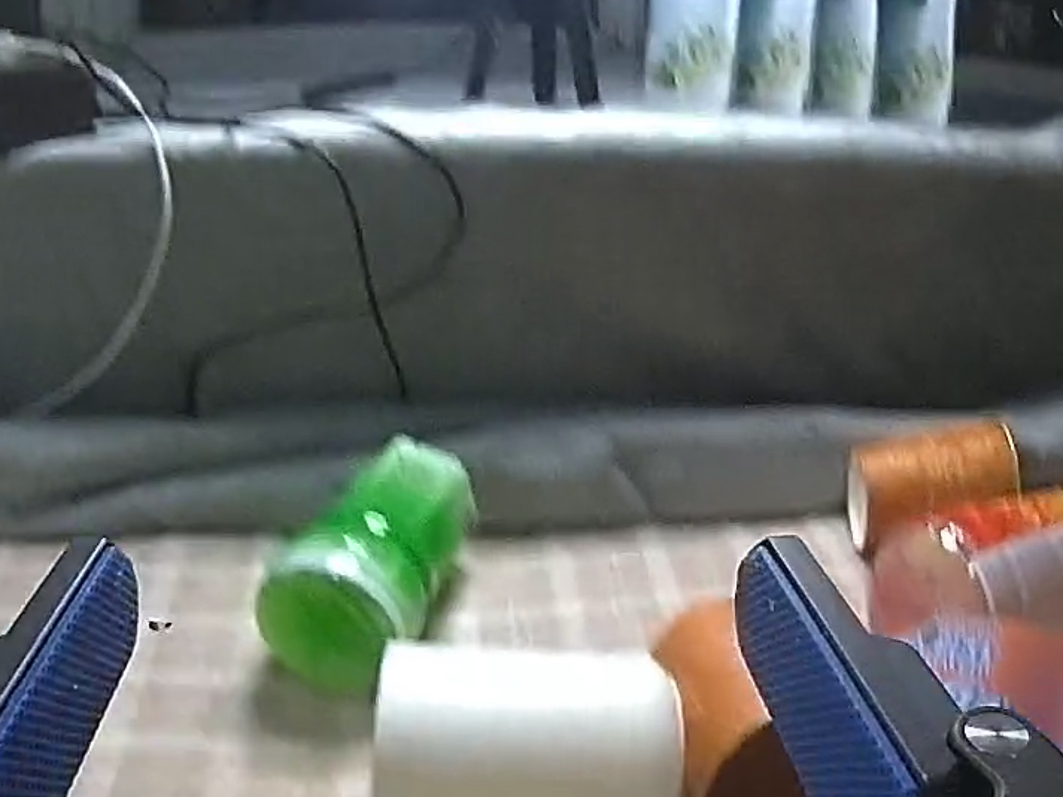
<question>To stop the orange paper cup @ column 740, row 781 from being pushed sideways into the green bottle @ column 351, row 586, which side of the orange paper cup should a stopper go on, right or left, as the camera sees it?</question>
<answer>left</answer>
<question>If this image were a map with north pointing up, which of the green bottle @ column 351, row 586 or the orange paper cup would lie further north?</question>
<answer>the green bottle</answer>
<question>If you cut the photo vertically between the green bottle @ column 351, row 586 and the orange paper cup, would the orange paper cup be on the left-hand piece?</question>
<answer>no</answer>
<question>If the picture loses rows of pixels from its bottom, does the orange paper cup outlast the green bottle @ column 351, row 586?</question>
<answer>no</answer>
